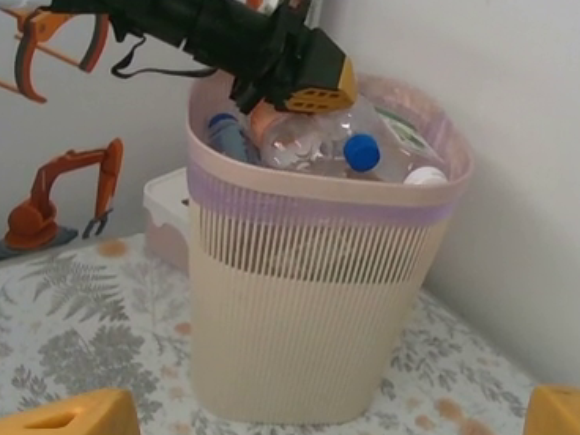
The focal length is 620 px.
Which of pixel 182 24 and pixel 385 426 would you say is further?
pixel 385 426

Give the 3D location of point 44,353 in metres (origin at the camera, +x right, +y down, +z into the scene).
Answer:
(-0.257, 0.143, 0.675)

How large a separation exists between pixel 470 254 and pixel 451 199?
0.365m

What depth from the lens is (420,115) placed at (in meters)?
0.644

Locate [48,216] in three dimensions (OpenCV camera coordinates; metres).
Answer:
(-0.329, -0.002, 0.869)

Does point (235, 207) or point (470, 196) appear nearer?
point (235, 207)

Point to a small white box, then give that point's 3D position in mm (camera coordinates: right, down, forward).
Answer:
(169, 202), at (-152, -20, 800)

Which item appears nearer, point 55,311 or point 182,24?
point 182,24

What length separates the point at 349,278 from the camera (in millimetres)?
521

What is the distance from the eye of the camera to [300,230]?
1.592ft

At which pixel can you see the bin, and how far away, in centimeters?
(295, 320), 54.5 centimeters

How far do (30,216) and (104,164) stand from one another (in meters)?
0.118

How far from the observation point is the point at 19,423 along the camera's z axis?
0.083m

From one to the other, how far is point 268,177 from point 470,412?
40.0cm

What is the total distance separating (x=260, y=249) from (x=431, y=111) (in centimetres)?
25.4

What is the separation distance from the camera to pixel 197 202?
51.6 centimetres

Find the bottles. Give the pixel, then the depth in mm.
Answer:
(350, 139), 545 mm

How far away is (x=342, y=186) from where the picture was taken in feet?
1.513

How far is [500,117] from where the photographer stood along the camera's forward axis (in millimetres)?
756

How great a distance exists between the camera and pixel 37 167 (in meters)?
0.820
